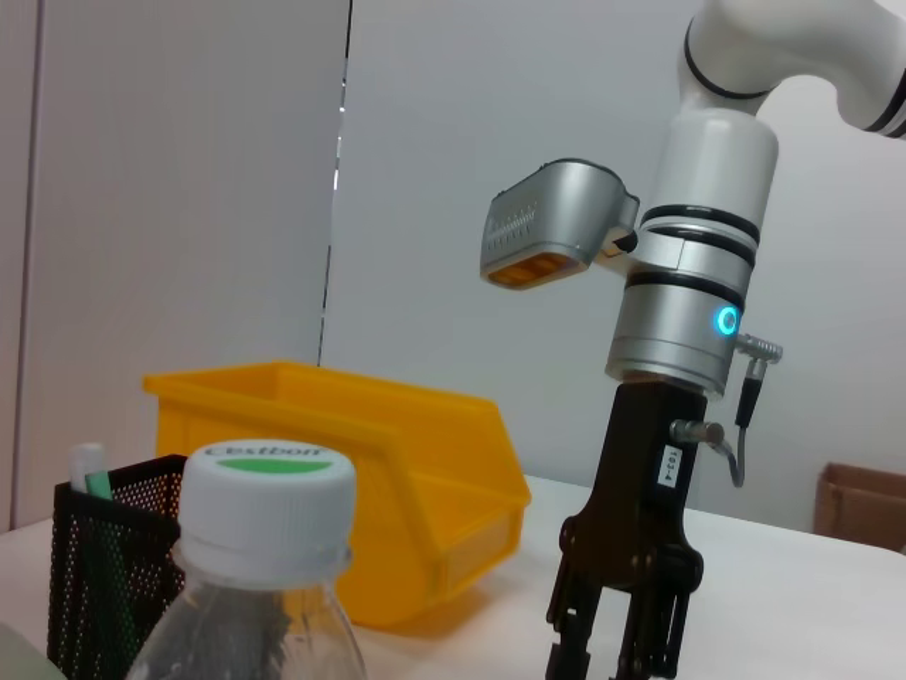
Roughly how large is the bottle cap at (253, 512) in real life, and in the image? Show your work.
Actual size ~ 3.1 cm
Edges: (179, 506), (351, 521)
Size in the image = sqrt((351 - 179)**2 + (521 - 506)**2) = 173 px
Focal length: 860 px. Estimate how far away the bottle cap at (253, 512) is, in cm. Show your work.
Depth = focal length * actual size / size in the image = 860 * 3.1 / 173 = 15.4 cm
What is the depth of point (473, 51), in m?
0.87
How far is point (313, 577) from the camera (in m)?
0.15
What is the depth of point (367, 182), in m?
0.91
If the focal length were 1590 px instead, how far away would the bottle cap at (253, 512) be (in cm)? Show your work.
Depth = focal length * actual size / size in the image = 1590 * 3.1 / 173 = 28.5 cm
